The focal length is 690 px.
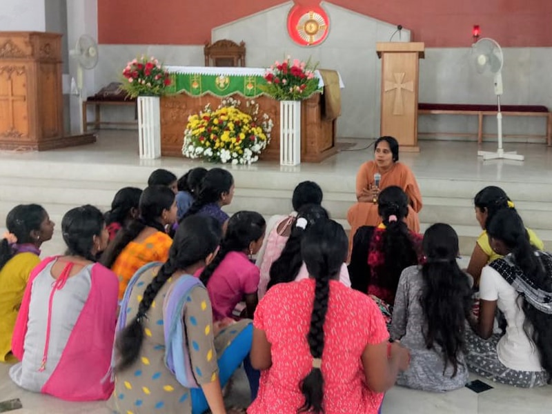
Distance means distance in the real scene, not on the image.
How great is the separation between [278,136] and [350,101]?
3460 mm

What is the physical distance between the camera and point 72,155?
27.1ft

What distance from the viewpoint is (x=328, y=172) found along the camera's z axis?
23.0 ft

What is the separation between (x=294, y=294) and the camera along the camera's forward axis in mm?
2455

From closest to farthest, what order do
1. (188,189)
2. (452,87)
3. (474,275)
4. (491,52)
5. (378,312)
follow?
(378,312)
(474,275)
(188,189)
(491,52)
(452,87)

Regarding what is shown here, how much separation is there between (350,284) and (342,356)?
1286 millimetres

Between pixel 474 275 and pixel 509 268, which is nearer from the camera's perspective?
pixel 509 268

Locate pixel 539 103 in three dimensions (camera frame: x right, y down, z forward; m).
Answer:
(4.02, -1.58, 10.55)

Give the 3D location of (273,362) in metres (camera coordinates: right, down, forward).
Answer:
(-0.01, 0.58, 2.55)

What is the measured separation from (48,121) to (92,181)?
6.51 ft

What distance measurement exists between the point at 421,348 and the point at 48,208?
15.6 ft

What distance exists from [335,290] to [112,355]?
1381 mm

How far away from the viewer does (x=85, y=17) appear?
1162 cm

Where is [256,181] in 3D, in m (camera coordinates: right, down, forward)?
(-0.20, -0.26, 7.00)

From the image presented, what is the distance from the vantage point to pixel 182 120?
813 cm

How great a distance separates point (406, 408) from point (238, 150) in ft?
15.3

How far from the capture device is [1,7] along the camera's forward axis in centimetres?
1038

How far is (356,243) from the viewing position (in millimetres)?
3941

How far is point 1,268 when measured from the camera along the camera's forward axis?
142 inches

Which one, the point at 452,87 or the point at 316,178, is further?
the point at 452,87

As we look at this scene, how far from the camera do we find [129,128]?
11.9 meters

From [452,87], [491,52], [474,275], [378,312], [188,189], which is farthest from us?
[452,87]

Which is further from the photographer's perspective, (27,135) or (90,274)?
(27,135)
